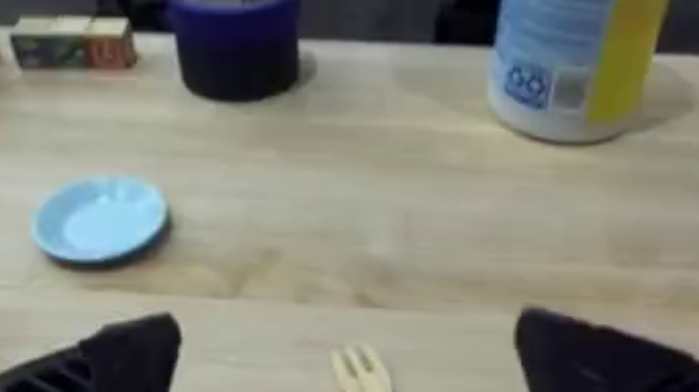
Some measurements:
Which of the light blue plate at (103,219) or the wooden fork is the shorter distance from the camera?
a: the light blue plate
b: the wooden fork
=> b: the wooden fork
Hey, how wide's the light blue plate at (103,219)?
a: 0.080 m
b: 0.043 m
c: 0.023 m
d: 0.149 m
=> a: 0.080 m
